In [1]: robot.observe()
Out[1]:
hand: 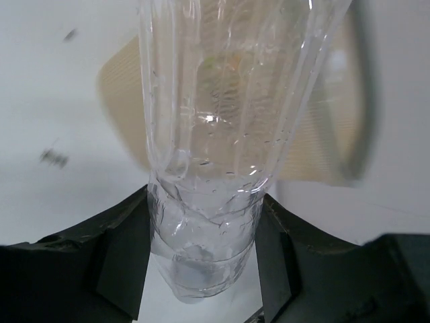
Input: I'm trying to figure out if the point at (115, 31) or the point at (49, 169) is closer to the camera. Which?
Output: point at (49, 169)
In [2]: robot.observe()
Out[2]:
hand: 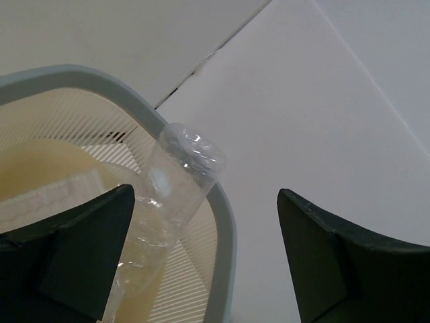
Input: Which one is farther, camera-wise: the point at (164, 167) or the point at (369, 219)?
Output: point at (369, 219)
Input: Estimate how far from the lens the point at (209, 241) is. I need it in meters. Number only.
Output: 0.306
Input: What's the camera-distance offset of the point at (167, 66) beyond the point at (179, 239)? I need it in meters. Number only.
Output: 0.231
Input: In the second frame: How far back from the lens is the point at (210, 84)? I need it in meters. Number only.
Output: 0.616
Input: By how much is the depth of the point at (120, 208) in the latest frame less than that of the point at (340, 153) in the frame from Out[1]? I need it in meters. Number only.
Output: 0.177
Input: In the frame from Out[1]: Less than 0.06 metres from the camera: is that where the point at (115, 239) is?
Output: Nope.
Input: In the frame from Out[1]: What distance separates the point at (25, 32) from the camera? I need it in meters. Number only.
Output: 0.324
